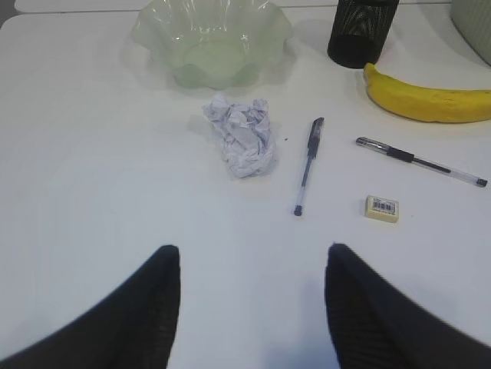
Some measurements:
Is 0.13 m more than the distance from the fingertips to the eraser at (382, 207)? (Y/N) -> N
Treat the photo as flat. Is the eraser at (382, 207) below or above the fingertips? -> above
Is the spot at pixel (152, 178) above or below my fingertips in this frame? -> above
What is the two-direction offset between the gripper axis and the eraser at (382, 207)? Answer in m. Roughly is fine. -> right by 0.14 and down by 0.11
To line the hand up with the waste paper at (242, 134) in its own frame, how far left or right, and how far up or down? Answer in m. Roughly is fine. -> left by 0.01 and down by 0.04
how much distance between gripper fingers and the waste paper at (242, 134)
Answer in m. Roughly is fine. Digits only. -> 0.31
